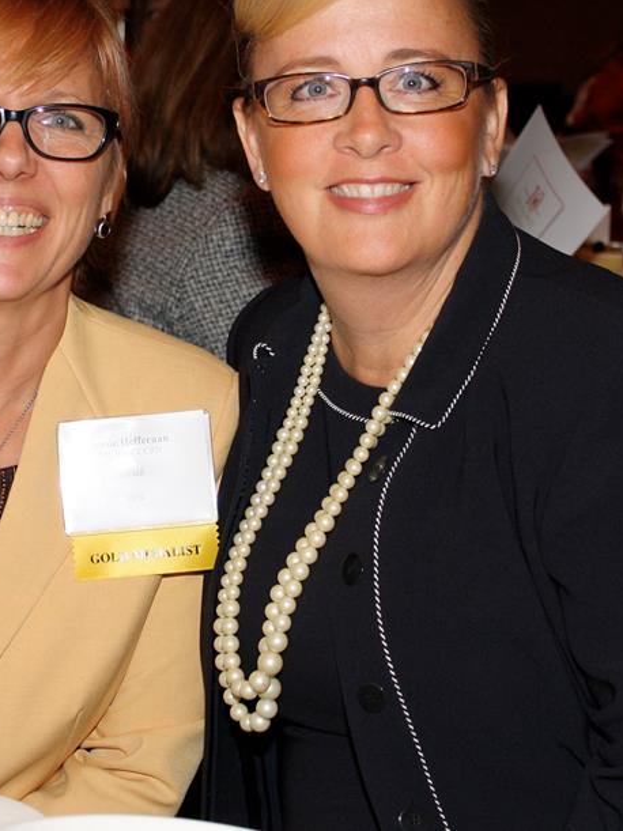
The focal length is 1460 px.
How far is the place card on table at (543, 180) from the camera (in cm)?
314.3
